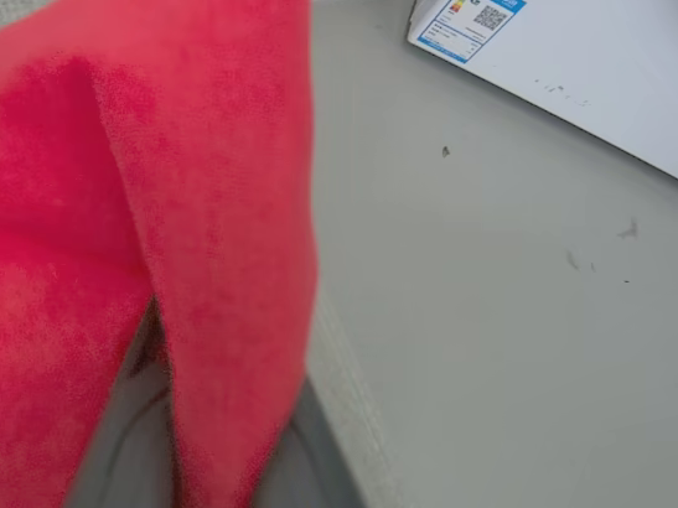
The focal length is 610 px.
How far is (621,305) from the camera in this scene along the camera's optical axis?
86.2 cm

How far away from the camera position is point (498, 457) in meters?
0.705

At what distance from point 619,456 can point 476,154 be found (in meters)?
0.401

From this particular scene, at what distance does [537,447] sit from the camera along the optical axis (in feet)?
2.409

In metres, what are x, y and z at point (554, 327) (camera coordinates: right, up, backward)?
(0.254, -0.088, -0.807)

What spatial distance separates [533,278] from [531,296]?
0.086 ft

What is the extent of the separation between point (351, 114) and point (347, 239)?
7.03 inches

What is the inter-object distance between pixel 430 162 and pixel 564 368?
29.5 centimetres

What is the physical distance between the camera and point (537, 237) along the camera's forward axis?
2.785 ft

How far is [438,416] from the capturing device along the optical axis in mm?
698

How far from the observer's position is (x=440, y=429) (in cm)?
69.3

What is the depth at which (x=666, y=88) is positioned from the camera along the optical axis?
85.9cm

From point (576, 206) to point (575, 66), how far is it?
0.602 feet

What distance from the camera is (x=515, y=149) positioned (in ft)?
2.929

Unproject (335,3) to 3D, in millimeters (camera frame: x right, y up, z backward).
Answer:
(-7, 357, -870)

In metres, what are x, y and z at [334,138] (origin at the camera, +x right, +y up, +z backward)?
(-0.008, 0.147, -0.778)

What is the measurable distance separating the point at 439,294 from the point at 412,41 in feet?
1.173

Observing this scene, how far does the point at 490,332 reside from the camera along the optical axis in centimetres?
76.6
